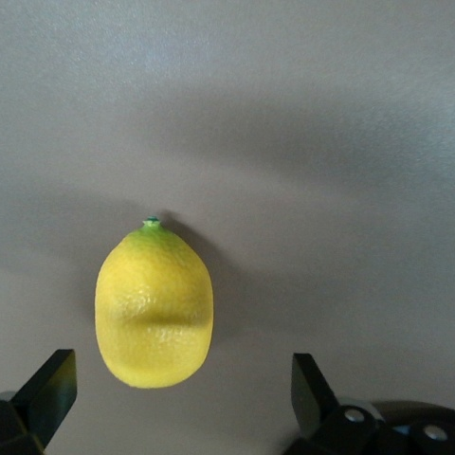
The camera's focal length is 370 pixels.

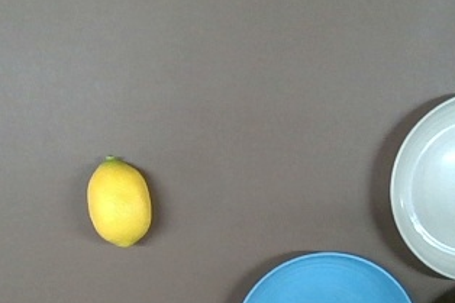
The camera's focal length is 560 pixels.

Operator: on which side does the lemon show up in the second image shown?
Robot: left
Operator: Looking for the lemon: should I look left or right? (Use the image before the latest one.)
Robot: left
